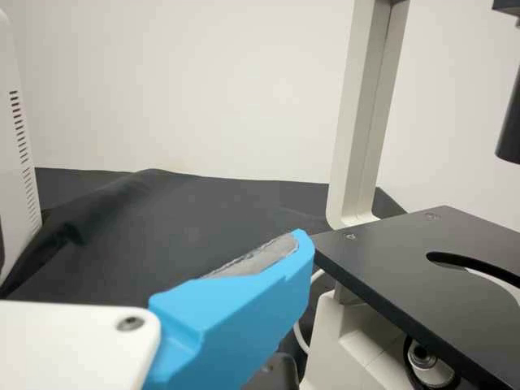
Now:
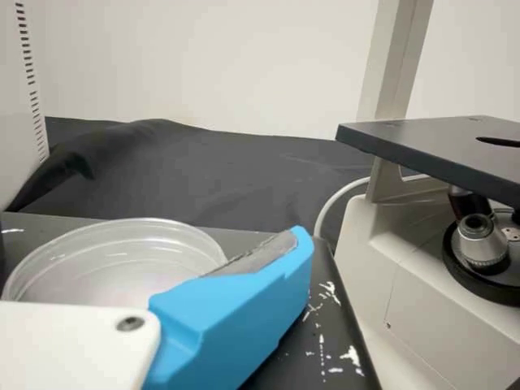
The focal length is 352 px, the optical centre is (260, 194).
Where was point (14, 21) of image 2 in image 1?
[10, 101]
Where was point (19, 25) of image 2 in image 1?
[14, 103]
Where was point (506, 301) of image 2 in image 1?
out of view
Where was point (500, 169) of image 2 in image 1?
[436, 319]
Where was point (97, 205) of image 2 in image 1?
[87, 278]
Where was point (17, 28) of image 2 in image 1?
[13, 107]
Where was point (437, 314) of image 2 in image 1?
out of view
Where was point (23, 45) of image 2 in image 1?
[18, 121]
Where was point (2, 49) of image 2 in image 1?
out of view
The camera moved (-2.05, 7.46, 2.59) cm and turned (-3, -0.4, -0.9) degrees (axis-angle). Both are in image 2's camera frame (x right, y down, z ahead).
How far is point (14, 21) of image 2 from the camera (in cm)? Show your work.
Match in image 1: (10, 101)
Lens distortion: small
Without the rotation = (10, 101) rotated by (3, 0.4, 0.9) degrees = (11, 78)
Disparity in y = 78 − 21 = 57 px
Pixels from centre = 78 − 194 = -116 px
Depth = (focal length × move down − pixels from centre × move ahead) ÷ disparity = (352 × 7.46 − (-116) × 2.59) ÷ 57 = (2625.92 − (-300.44)) ÷ 57 = 2926.36 ÷ 57 = 51.3 cm
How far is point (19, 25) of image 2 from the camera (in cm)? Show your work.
Match in image 1: (14, 103)
Lens distortion: small
Without the rotation = (14, 103) rotated by (3, 0.4, 0.9) degrees = (16, 80)
Disparity in y = 80 − 25 = 55 px
Pixels from centre = 80 − 194 = -114 px
Depth = (focal length × move down − pixels from centre × move ahead) ÷ disparity = (352 × 7.46 − (-114) × 2.59) ÷ 55 = (2625.92 − (-295.26)) ÷ 55 = 2921.18 ÷ 55 = 53.1 cm
